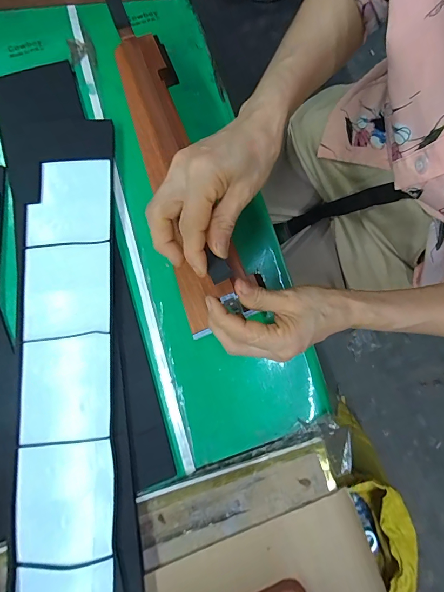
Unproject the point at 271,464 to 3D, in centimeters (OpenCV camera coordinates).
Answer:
(5.2, 16.2, 35.2)

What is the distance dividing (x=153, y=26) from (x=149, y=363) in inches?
16.62

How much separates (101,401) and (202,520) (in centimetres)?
15.1

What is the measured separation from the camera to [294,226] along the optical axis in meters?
0.59

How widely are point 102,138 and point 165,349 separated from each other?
0.819ft

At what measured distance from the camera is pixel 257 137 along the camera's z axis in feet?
0.77

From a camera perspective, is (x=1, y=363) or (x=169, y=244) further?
(x=1, y=363)

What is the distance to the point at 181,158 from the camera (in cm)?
23.5

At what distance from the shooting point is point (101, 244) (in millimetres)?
394

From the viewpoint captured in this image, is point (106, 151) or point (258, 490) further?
point (106, 151)

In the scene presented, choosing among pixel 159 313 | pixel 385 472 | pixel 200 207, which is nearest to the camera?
pixel 200 207

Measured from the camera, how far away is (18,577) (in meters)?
0.36

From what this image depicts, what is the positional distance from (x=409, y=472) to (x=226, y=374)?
2.827 feet

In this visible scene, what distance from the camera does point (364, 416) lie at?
96.4cm

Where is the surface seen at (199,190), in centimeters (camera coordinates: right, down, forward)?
(-1.3, -7.1, 22.7)

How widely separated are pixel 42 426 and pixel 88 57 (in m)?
0.43

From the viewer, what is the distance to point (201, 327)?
0.35 meters

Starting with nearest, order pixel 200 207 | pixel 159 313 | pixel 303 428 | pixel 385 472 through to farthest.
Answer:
pixel 200 207 → pixel 303 428 → pixel 159 313 → pixel 385 472

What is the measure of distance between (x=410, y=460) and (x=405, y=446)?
3.8 cm

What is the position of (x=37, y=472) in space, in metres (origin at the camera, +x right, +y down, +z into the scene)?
(-0.170, 0.164, 0.376)

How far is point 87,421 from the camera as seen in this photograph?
37.2 cm

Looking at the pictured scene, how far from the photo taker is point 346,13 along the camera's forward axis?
0.26 metres

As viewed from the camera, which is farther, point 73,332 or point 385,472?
point 385,472
